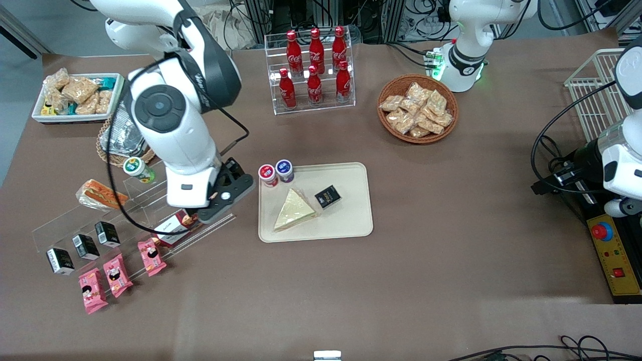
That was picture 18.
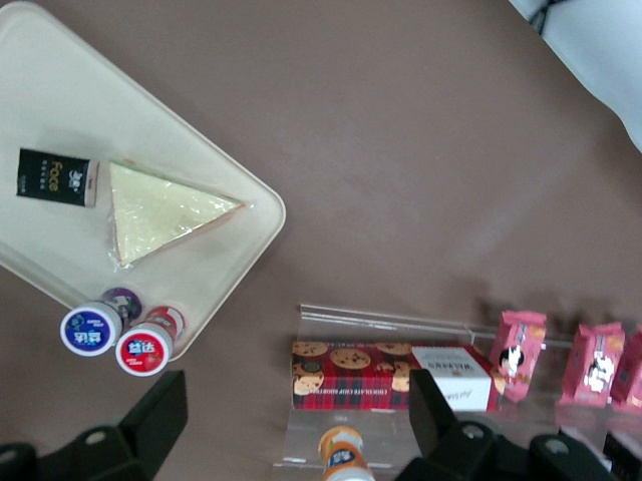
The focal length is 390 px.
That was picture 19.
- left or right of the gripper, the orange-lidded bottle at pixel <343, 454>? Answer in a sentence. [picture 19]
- In the photo, the orange-lidded bottle at pixel <343, 454> is found to the right of the gripper.
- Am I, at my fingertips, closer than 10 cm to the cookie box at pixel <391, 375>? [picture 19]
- no
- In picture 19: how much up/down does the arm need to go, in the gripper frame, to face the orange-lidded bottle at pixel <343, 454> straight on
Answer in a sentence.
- In the gripper's frame, the orange-lidded bottle at pixel <343, 454> sits relative to its pointing line, up or down, at 19.8 cm down.
